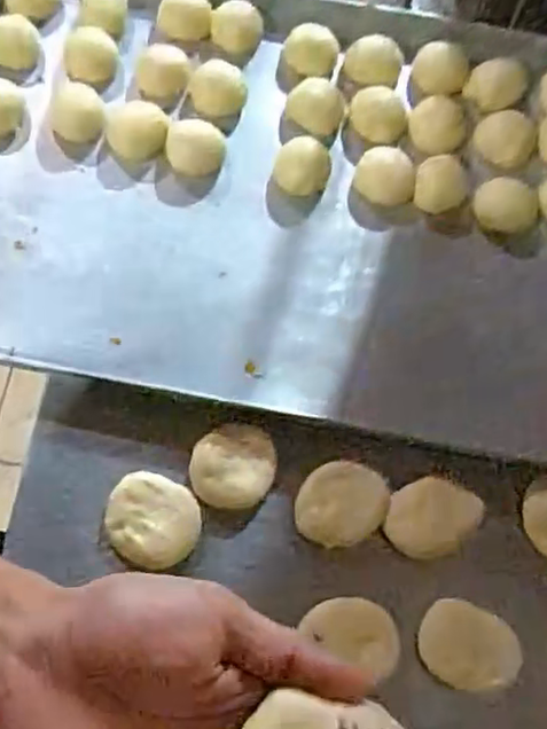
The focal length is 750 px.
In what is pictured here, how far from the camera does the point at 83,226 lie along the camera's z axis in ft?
2.306

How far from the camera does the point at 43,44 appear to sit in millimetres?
774

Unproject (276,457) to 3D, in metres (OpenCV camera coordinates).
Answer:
(0.001, 0.080, 0.632)

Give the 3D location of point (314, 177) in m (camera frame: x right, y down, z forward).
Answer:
(0.035, -0.174, 0.742)

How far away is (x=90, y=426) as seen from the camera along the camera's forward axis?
63.3 cm

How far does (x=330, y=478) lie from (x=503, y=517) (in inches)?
5.85

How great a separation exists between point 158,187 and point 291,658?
21.74 inches

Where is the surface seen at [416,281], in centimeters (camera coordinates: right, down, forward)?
(12.8, -7.4, 73.3)

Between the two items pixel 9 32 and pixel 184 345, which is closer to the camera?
pixel 184 345

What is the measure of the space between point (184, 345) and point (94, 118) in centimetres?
24.8

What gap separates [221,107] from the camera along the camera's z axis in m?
0.769

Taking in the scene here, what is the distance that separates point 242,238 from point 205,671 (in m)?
0.516

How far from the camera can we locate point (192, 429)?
2.078 ft

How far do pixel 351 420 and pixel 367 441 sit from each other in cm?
2.3

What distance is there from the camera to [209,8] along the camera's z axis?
797mm

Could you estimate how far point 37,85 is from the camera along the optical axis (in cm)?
76.1

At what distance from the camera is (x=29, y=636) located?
0.780ft

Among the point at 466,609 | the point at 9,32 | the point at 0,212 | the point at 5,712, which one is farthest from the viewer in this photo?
the point at 9,32

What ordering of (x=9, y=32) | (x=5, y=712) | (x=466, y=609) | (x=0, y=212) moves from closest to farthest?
(x=5, y=712), (x=466, y=609), (x=0, y=212), (x=9, y=32)

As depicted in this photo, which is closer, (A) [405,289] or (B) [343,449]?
(B) [343,449]

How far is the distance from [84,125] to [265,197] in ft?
0.617

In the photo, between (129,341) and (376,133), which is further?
(376,133)

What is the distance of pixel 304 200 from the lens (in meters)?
0.734
